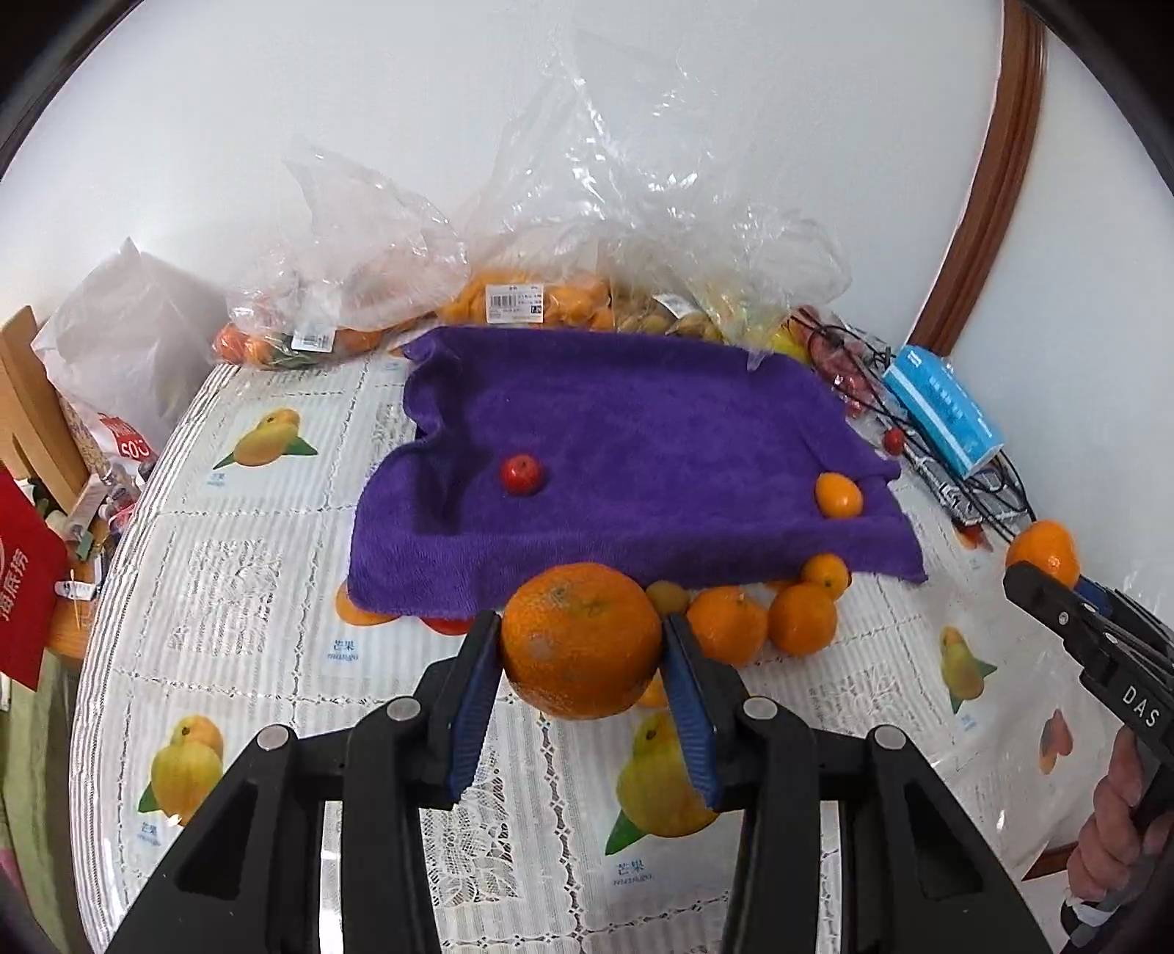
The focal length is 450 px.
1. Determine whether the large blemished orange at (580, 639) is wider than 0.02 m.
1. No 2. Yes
2
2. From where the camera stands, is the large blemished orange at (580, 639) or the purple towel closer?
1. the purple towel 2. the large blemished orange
2
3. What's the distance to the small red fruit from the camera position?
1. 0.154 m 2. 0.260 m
2
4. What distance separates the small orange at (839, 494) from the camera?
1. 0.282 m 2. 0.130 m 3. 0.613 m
1
